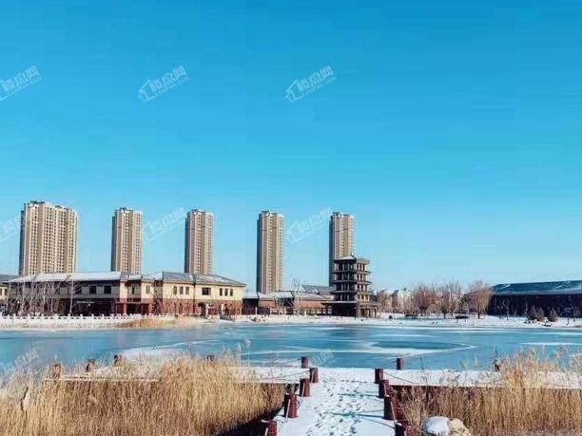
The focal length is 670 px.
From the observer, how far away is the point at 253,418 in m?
9.42

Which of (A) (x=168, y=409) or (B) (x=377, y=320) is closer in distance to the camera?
(A) (x=168, y=409)

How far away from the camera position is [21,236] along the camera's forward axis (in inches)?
3143

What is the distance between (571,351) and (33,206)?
2789 inches

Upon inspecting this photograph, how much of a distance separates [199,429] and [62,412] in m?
1.81

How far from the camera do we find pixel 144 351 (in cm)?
1960

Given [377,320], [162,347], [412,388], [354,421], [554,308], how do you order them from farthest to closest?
1. [554,308]
2. [377,320]
3. [162,347]
4. [412,388]
5. [354,421]

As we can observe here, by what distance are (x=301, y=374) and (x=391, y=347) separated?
12748 mm

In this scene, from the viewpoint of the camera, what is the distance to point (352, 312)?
229ft

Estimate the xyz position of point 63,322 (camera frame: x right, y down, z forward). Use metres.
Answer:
(-13.73, 6.35, 40.65)

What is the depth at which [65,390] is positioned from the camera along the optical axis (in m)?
9.79

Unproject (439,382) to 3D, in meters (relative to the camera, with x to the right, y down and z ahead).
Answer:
(2.43, 2.70, 10.86)

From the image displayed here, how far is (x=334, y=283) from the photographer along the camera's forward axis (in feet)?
244

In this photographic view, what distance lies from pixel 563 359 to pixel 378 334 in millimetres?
17769

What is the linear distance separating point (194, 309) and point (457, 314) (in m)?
27.0

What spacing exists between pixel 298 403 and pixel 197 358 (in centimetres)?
299

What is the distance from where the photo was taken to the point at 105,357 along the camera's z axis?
1823 centimetres

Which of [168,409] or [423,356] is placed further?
[423,356]

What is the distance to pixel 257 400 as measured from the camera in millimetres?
9892

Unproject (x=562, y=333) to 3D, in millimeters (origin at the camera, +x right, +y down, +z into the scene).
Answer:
(15401, 6606, 37713)

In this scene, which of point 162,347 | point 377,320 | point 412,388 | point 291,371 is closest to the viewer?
point 412,388

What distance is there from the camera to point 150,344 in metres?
25.2

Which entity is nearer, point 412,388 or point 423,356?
point 412,388
